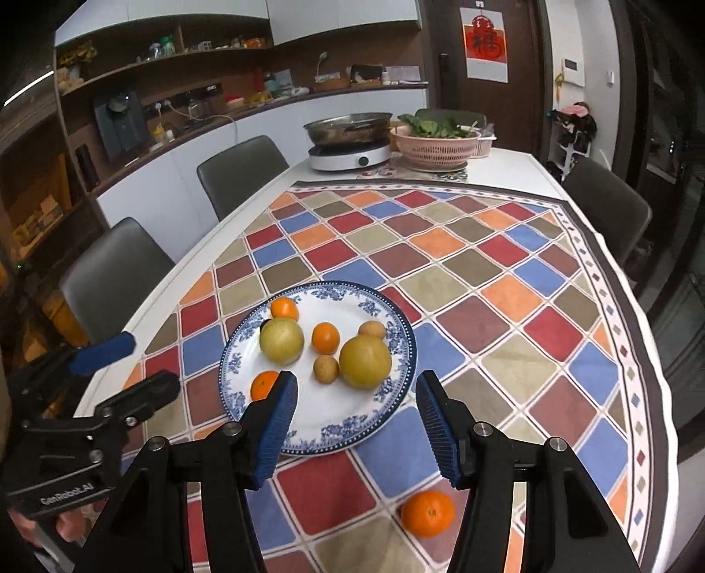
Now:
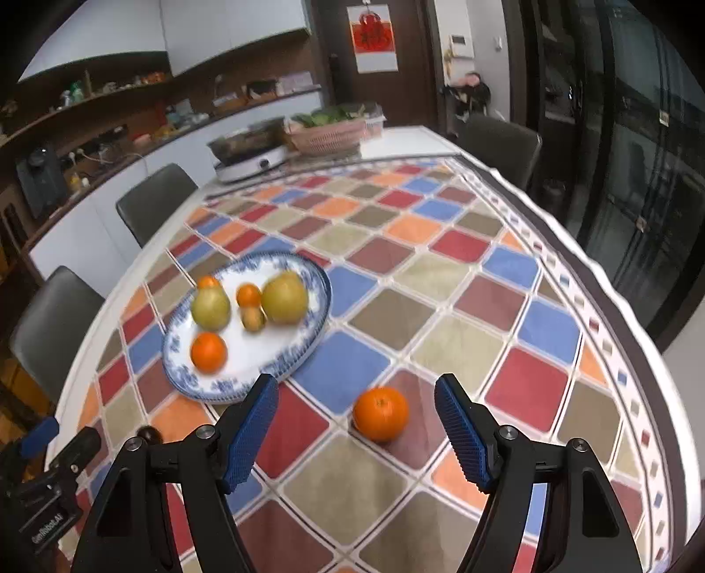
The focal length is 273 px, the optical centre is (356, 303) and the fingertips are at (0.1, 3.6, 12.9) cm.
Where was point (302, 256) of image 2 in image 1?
[391, 300]
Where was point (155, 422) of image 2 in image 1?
[197, 436]
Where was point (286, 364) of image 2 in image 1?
[351, 435]
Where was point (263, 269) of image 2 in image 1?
[347, 303]
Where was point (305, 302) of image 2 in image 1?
[386, 371]
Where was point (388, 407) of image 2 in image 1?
[437, 518]
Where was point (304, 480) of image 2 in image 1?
[336, 544]
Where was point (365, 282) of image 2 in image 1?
[452, 355]
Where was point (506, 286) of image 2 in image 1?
[583, 397]
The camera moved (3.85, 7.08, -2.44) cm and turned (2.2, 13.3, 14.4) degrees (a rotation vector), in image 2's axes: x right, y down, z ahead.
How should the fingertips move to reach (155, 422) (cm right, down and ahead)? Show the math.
Match in image 1: (197, 436)
Lens distortion: too large to triangulate
Estimated depth ≈ 21.0 cm
Right of the camera ≈ -21.5 cm
Down from the camera ≈ 12.7 cm
From the fingertips = (right, down, depth) - fingertips = (-21.5, 12.7, 21.0) - (0.1, 3.6, 12.9) = (-21.6, 9.1, 8.1) cm
Between the fingers? no
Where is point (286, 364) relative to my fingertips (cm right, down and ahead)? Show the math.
Match in image 1: (351, 435)
Lens distortion: too large to triangulate
Estimated depth ≈ 23.1 cm
Right of the camera ≈ -6.2 cm
Down from the camera ≈ 5.4 cm
From the fingertips = (right, down, depth) - fingertips = (-6.2, 5.4, 23.1) - (0.1, 3.6, 12.9) = (-6.3, 1.8, 10.2) cm
Between the fingers? no
